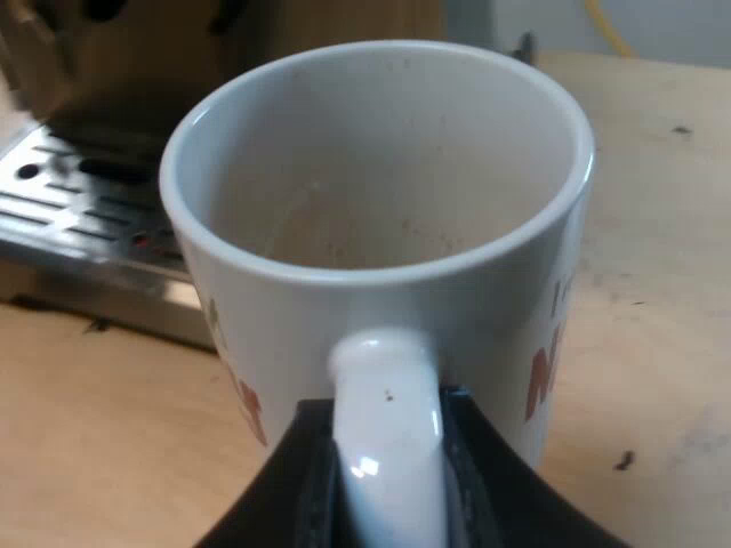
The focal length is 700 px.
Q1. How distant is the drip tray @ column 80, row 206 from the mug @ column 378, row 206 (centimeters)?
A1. 31.8

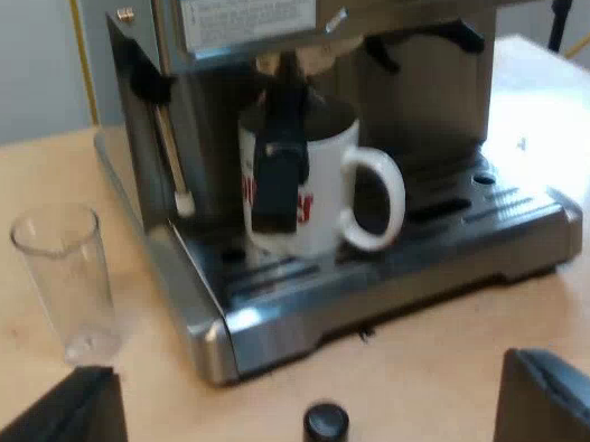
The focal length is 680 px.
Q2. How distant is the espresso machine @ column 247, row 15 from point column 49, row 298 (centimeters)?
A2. 21.8

